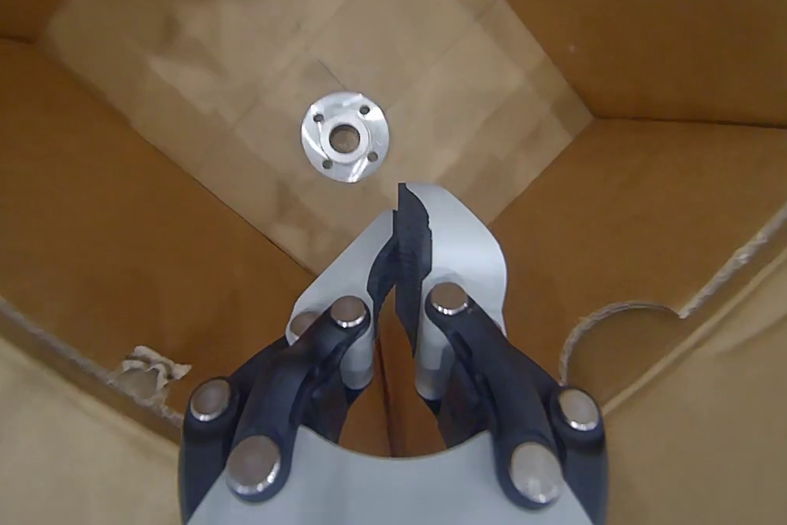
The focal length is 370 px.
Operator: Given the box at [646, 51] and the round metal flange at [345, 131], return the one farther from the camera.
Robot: The round metal flange lies farther out.
